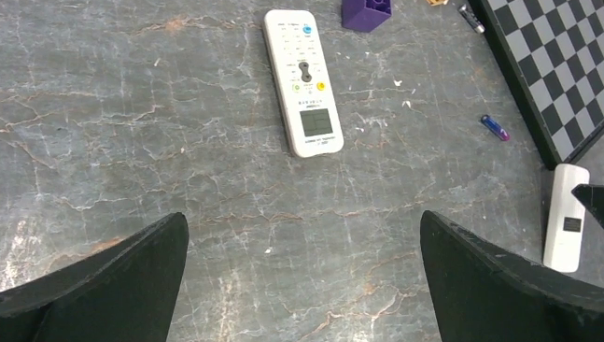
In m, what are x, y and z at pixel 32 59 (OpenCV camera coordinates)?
(-0.186, -0.077, 0.279)

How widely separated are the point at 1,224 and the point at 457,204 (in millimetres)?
409

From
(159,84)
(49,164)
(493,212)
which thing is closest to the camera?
(49,164)

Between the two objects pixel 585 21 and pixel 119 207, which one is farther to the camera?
pixel 585 21

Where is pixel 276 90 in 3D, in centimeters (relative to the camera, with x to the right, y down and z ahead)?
(-2.2, -7.2, 36.2)

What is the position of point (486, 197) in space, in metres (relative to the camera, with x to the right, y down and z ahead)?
(0.217, 0.031, 0.468)

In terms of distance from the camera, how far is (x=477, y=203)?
1.503 feet

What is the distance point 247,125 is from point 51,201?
0.154 meters

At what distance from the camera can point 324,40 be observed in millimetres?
395

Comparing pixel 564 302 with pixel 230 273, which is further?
pixel 230 273

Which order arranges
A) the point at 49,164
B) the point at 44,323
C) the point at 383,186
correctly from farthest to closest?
1. the point at 383,186
2. the point at 49,164
3. the point at 44,323

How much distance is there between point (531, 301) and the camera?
7.5 cm

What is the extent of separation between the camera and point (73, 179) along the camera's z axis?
279 millimetres

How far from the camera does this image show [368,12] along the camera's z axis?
1.237 feet

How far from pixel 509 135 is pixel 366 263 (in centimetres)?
25.9

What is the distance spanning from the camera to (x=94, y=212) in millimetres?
281

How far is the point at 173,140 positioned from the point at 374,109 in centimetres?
20.3

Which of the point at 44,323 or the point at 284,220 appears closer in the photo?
the point at 44,323

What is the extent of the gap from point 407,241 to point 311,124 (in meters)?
0.158

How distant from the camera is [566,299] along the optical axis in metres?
0.071

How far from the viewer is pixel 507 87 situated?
0.517 meters

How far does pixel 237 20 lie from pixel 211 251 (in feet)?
0.657

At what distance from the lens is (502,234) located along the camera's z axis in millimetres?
470
